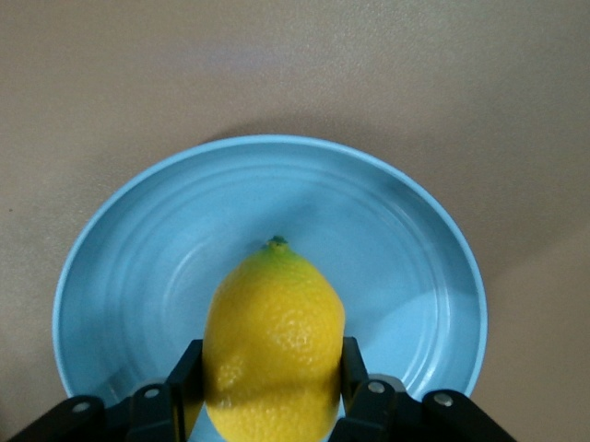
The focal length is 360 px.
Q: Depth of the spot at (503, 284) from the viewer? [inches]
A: 6.7 inches
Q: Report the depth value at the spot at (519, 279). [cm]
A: 16.9 centimeters
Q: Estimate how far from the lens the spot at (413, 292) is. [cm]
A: 16.6 centimeters
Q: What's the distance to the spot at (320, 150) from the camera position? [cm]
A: 14.5 centimeters
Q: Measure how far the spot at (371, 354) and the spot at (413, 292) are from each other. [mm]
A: 38 millimeters
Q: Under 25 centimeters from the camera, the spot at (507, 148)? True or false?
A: true
